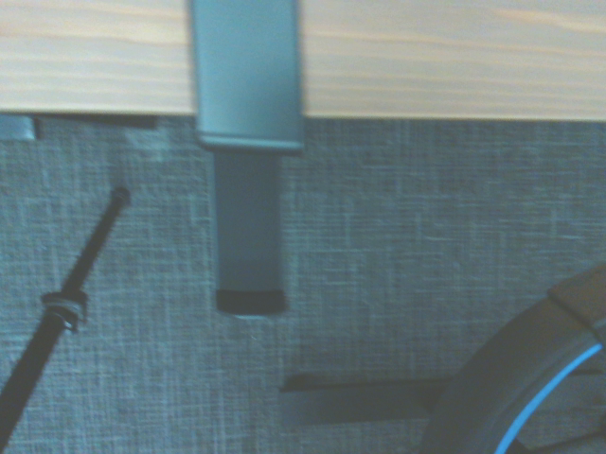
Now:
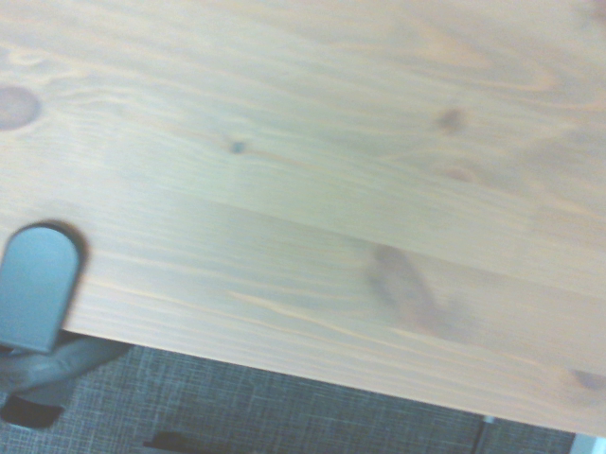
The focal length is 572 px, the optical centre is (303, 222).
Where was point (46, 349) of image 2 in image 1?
[283, 136]
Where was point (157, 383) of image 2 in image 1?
[262, 322]
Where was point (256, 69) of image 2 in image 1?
out of view
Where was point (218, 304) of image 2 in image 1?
[487, 32]
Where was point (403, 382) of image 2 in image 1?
out of view
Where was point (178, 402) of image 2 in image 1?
[288, 337]
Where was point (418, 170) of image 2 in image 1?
out of view
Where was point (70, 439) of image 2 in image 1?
[188, 400]
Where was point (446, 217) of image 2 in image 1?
out of view
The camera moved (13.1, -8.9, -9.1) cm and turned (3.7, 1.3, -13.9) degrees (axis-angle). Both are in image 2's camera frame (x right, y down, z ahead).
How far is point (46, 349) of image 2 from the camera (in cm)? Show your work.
In image 1: (283, 136)
Lens distortion: small
Corrected for the turn = (283, 136) rotated by (-3.7, -1.3, 13.9) degrees = (287, 169)
Parallax in x = 287 - 46 = 241 px
Pixels from centre = 287 - 303 = -16 px
Depth = (focal length · move right - pixels from centre · move ahead) / parallax = (572 · 13.1 - (-16) · (-9.1)) / 241 = (7493.2 - 145.6) / 241 = 7347.6 / 241 = 30.5 cm
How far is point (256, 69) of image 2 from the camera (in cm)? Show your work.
In image 1: out of view, so can't triangulate
Estimated depth ≈ 30.4 cm
